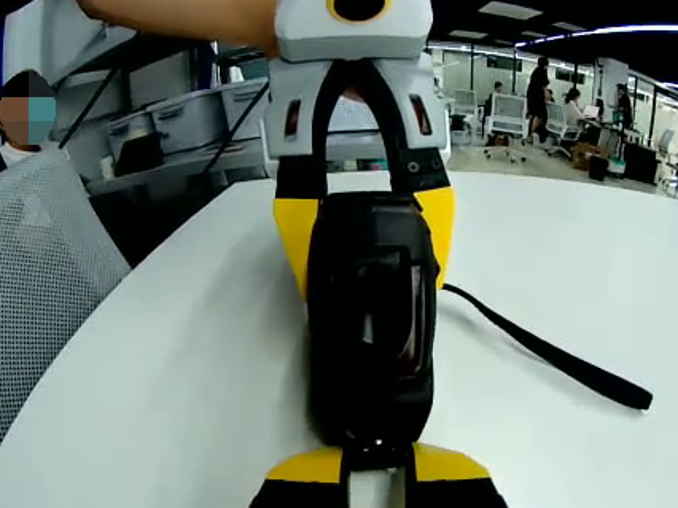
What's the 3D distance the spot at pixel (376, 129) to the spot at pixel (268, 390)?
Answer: 106.1 cm
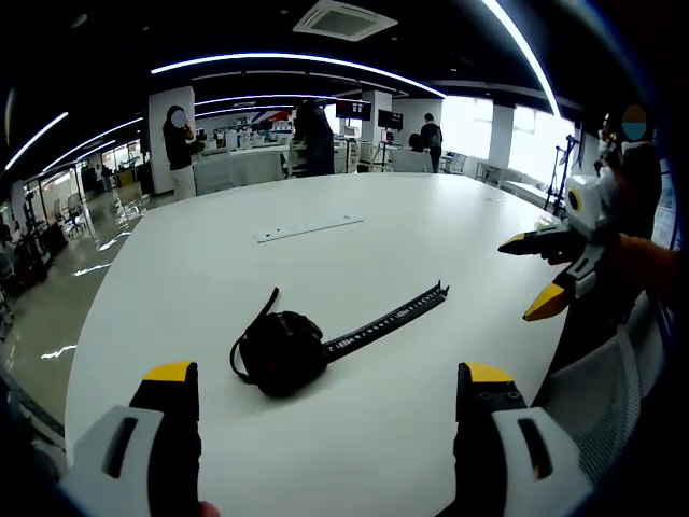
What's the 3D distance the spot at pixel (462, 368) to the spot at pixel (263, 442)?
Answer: 19.8 cm
